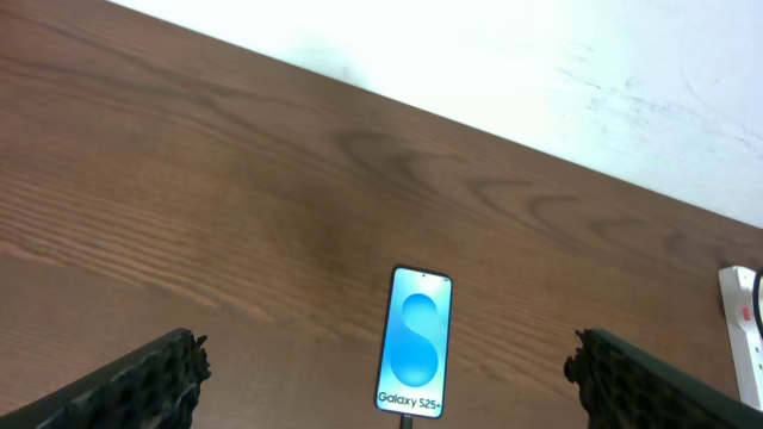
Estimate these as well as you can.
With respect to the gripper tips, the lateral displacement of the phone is 38 mm right.
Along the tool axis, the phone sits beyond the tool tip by 273 mm.
